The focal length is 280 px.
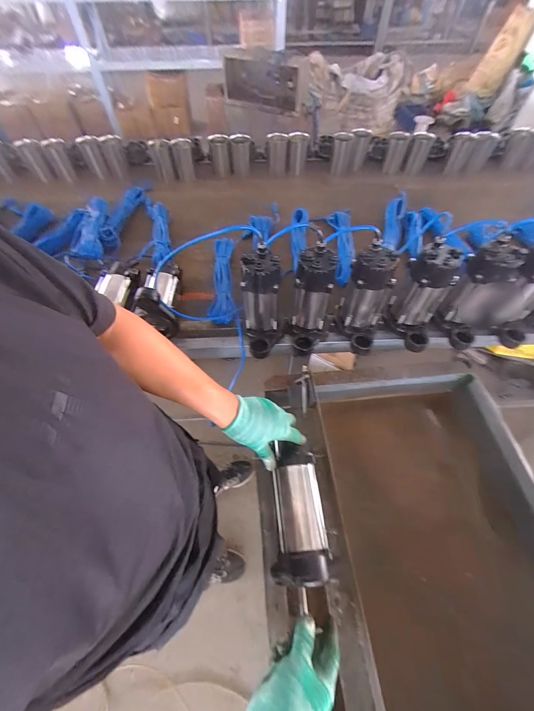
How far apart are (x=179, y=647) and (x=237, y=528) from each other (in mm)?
407

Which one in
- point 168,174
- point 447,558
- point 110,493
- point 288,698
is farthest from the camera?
point 168,174

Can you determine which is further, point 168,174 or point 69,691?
point 168,174

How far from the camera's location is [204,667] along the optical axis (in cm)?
96.7

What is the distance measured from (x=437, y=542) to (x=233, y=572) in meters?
0.811

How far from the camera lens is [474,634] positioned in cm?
57.3

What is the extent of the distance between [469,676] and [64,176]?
6.330 ft

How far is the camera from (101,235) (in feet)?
3.065

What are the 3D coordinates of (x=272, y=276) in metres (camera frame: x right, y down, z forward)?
(0.012, -0.176, 0.623)

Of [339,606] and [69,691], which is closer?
[69,691]

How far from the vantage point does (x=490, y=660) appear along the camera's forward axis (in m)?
0.542

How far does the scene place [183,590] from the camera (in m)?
0.414

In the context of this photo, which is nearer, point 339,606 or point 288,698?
point 288,698

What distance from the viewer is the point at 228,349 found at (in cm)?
78.1

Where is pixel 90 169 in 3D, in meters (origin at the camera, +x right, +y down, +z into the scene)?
(-0.767, -0.813, 1.221)

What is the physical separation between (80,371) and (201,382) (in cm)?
22.3

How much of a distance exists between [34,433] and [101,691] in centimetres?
140.1

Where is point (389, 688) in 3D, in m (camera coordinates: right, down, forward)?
(0.229, 0.622, 0.522)

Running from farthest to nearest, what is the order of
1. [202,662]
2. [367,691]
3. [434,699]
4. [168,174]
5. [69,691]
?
[168,174]
[202,662]
[434,699]
[367,691]
[69,691]

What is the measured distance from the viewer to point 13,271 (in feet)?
0.775

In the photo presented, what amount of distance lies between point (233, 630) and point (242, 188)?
1.704m

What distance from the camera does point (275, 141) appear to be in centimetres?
114.4

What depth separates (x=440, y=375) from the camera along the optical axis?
2.417ft
